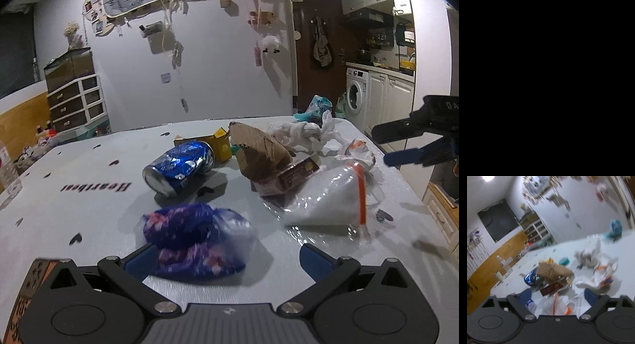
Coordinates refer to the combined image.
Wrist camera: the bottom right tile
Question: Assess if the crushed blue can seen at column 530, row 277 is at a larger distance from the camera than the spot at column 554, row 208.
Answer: nope

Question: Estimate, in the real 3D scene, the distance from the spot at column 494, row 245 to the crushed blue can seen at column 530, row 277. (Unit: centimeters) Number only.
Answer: 153

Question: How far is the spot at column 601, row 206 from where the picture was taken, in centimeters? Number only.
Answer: 75

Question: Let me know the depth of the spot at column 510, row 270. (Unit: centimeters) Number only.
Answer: 94

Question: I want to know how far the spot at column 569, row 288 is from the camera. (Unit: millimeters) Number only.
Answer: 288

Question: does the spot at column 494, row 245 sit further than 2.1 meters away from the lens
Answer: nope

